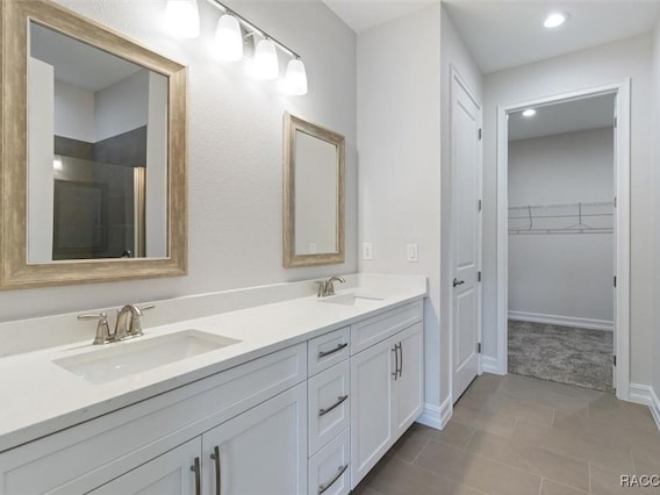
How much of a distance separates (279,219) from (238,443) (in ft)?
3.76

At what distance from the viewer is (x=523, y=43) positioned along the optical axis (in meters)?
2.63

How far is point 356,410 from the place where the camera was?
153cm

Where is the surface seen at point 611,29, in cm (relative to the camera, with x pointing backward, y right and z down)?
(-246, 205, -158)

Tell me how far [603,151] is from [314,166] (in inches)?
171

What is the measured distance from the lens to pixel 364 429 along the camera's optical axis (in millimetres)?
1595

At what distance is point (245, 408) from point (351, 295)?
123 cm

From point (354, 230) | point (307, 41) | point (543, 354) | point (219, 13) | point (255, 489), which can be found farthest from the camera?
point (543, 354)

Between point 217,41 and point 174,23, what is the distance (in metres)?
0.22

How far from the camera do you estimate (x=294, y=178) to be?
78.0 inches

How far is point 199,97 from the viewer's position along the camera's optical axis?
1.51m

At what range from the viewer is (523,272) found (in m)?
4.97

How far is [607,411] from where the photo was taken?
237 centimetres

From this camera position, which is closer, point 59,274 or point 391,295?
point 59,274

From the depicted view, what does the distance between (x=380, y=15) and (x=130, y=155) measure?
6.24 ft

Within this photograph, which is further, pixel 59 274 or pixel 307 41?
pixel 307 41

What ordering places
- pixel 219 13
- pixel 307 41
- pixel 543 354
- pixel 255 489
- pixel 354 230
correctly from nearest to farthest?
1. pixel 255 489
2. pixel 219 13
3. pixel 307 41
4. pixel 354 230
5. pixel 543 354

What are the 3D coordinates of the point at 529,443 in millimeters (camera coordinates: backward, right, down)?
(-1998, 1171, 1150)

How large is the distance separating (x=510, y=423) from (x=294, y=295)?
1648 mm

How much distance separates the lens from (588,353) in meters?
3.52

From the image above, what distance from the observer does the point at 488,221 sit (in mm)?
3091

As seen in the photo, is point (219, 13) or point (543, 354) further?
point (543, 354)

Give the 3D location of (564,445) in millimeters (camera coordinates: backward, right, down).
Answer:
(-1977, 1364, 1154)
